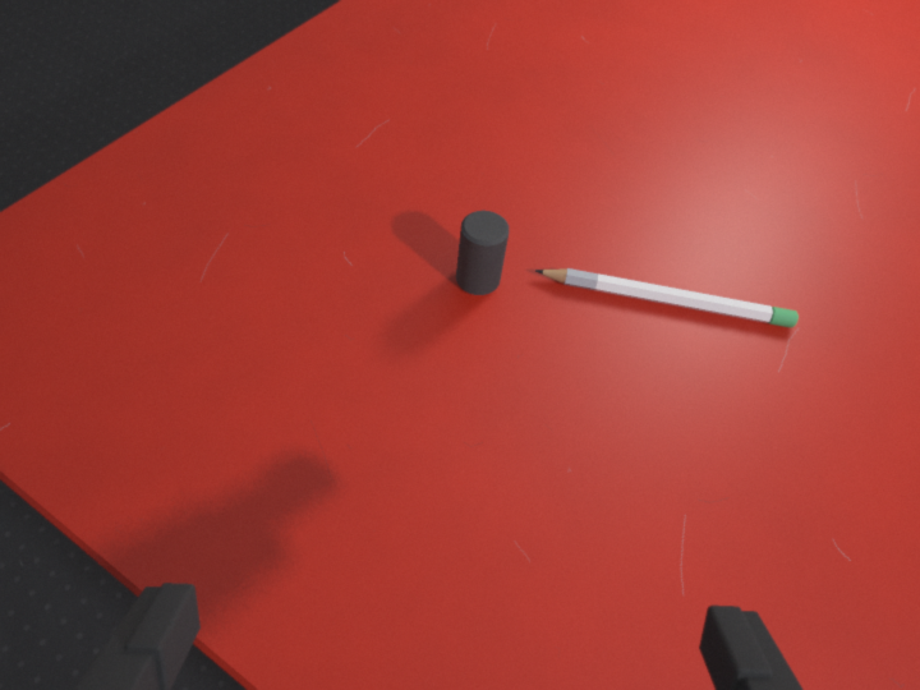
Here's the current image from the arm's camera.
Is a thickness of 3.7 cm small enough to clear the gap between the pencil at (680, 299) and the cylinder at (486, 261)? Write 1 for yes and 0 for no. 0
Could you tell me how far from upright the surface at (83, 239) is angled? 90 degrees
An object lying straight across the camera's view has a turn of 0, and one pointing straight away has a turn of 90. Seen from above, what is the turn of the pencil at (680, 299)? 11 degrees
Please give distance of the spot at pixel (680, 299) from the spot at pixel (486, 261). 9.7 cm
